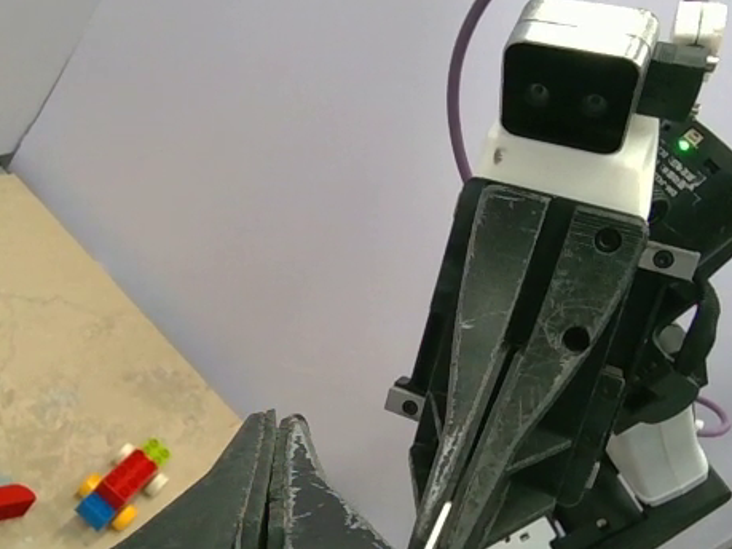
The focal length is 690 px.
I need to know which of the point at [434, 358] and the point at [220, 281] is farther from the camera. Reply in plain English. In terms of distance to the camera, between the point at [434, 358] and the point at [220, 281] the larger belongs to the point at [220, 281].
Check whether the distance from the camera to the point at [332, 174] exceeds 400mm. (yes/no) Yes.
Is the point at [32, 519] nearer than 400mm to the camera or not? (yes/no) No.
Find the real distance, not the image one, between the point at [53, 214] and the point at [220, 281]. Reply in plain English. The distance from the point at [53, 214] to the point at [220, 281] is 291mm.
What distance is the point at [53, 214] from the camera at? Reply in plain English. Relative to the camera, the point at [53, 214] sits at a depth of 996mm.
